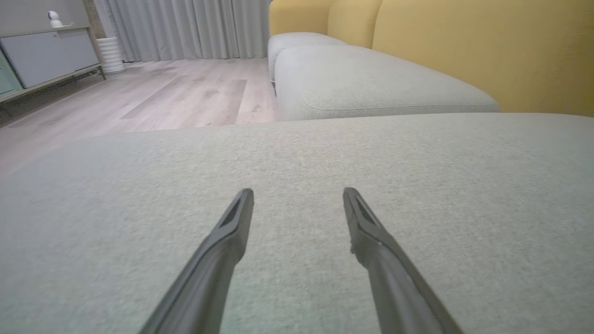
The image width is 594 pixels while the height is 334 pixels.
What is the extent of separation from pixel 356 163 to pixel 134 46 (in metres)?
3.937

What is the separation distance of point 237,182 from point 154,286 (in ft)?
0.342

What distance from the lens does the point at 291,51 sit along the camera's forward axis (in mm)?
1166

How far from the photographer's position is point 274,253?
151 millimetres

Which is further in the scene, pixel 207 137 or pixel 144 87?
pixel 144 87

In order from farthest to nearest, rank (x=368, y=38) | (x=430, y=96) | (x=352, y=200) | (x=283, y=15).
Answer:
(x=283, y=15) > (x=368, y=38) > (x=430, y=96) > (x=352, y=200)

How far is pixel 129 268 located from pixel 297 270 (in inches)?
4.32

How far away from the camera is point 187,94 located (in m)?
1.742

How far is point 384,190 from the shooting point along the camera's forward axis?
0.197 metres

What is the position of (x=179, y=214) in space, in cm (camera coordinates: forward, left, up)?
(18.1, 9.5, -3.0)

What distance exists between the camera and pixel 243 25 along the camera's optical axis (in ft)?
9.727

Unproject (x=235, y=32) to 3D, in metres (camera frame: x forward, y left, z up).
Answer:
(2.995, 0.833, 1.947)

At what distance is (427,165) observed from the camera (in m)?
0.225

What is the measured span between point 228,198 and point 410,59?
1166 millimetres

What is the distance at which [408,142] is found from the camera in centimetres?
26.8

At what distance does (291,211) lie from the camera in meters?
0.180

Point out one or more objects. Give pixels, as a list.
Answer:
- low cabinet [42, 56]

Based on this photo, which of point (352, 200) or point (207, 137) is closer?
point (352, 200)
